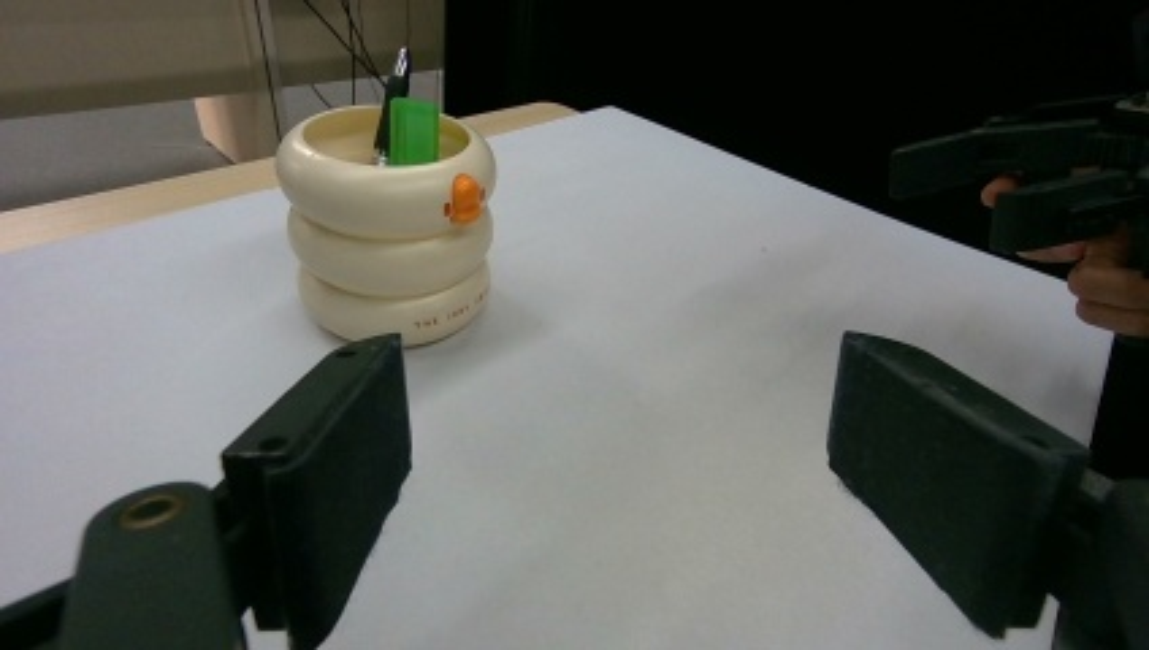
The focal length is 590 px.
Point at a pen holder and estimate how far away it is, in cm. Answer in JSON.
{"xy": [388, 223], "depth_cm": 25.9}
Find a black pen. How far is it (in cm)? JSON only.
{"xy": [397, 88], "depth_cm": 30.1}
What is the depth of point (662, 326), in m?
0.355
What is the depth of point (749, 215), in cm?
49.5
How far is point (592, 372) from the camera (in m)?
0.315
